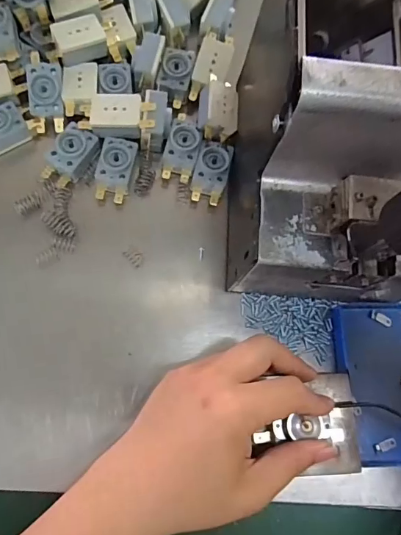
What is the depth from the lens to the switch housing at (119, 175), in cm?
31.7
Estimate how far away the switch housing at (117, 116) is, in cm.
31.4
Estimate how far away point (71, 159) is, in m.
0.31
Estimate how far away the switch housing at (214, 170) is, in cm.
32.4
